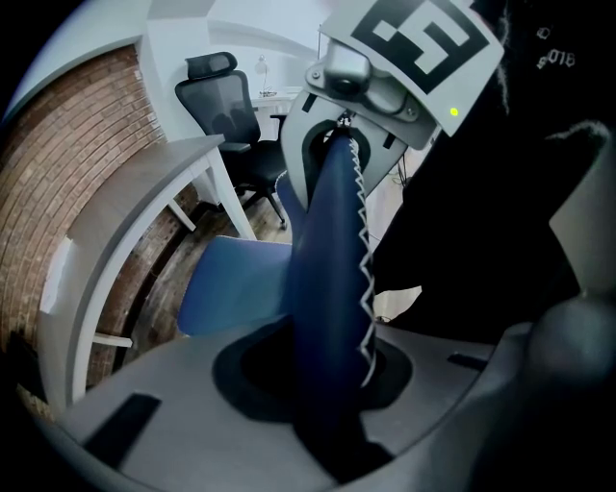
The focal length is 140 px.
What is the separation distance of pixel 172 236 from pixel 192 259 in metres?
0.26

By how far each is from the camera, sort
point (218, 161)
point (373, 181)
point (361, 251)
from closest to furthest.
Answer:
point (361, 251), point (373, 181), point (218, 161)

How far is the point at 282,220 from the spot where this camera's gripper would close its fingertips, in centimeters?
97.5

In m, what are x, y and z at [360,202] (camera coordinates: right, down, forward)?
(0.035, -0.029, 0.092)

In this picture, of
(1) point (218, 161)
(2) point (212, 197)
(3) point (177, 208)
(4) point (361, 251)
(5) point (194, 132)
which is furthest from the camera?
(2) point (212, 197)

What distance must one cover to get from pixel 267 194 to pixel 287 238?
1.226 ft

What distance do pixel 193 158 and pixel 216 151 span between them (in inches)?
3.93

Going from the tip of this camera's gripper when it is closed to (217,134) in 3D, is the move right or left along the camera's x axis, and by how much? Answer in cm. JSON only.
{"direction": "left", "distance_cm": 54.5}

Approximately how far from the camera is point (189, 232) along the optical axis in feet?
3.38

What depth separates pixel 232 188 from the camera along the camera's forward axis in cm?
50.0

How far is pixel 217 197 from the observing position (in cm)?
103.8

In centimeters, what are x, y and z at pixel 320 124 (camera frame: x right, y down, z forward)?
(1.0, -9.3, 9.2)

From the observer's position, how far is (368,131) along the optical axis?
0.09 m

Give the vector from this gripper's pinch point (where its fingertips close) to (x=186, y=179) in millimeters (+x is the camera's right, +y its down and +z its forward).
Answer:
(-343, -236, 199)

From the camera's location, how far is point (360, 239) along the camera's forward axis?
0.08 meters

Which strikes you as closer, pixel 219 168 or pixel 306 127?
pixel 306 127

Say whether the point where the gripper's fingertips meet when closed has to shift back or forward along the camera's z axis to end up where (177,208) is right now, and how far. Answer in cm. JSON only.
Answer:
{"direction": "forward", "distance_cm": 72.0}

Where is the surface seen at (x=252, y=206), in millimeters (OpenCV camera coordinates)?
(-476, -339, 1177)

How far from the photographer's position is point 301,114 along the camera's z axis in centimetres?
8.8

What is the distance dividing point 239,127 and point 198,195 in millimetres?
664

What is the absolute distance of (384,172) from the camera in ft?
0.35

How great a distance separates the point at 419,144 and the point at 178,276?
132.3 cm

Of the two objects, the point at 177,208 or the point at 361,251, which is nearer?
the point at 361,251

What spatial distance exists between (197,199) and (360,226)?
4.649 feet

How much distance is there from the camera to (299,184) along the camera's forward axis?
132mm

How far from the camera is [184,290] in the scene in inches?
31.45

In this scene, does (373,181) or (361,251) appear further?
(373,181)
